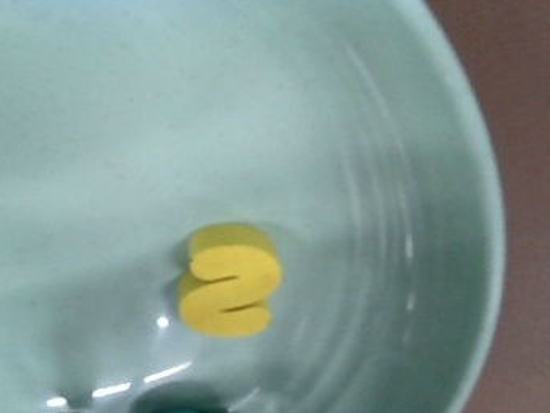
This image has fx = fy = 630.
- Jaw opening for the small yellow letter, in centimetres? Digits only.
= 2.1
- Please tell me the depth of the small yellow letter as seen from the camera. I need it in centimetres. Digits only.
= 12.7
